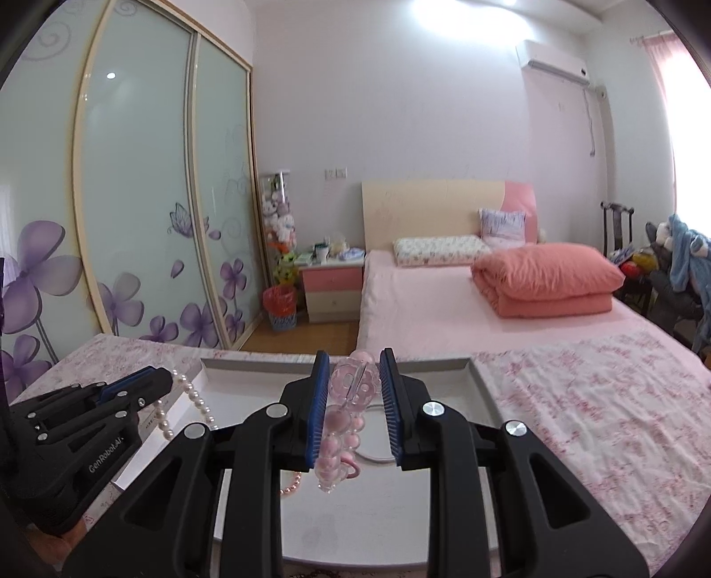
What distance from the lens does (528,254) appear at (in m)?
1.034

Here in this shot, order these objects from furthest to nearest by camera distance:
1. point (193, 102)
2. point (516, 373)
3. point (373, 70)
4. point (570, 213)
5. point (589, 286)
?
point (570, 213), point (373, 70), point (193, 102), point (589, 286), point (516, 373)

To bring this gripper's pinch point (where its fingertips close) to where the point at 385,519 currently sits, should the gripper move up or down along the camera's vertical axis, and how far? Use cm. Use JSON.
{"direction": "down", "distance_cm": 12.6}

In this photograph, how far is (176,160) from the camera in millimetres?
1130

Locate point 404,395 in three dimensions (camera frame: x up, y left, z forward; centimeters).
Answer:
(-3.5, -1.6, 8.4)

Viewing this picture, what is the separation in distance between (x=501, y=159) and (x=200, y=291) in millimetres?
2434

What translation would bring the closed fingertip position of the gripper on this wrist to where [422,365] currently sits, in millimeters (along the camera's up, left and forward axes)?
(-46, -71, 152)

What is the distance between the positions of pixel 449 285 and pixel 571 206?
182.1 centimetres

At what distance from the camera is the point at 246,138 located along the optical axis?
1.880m

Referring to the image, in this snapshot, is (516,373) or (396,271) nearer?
(516,373)

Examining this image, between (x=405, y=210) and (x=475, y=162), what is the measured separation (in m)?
0.740

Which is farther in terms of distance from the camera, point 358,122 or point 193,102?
point 358,122

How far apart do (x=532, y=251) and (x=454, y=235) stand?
1.012 meters

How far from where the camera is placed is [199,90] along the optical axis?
3.776ft

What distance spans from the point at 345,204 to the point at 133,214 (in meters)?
1.565

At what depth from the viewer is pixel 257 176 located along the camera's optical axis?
2055mm

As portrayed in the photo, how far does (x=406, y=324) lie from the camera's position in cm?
106.4

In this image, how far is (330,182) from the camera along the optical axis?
6.791 feet

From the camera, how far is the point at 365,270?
6.046 ft

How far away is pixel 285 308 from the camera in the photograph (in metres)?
1.938

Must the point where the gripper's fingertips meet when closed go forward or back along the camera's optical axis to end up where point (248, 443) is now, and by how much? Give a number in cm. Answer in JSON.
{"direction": "back", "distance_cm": 7.0}

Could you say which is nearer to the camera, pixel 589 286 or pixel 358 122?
pixel 589 286

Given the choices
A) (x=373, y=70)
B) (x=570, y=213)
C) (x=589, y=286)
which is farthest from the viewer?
(x=570, y=213)

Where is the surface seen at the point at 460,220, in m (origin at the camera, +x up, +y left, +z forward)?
(0.534, -0.829, 2.004)

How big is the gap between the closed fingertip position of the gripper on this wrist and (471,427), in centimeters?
7.2

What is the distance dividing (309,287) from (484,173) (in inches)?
65.93

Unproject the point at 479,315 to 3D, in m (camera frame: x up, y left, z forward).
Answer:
(-0.112, -0.522, 1.066)
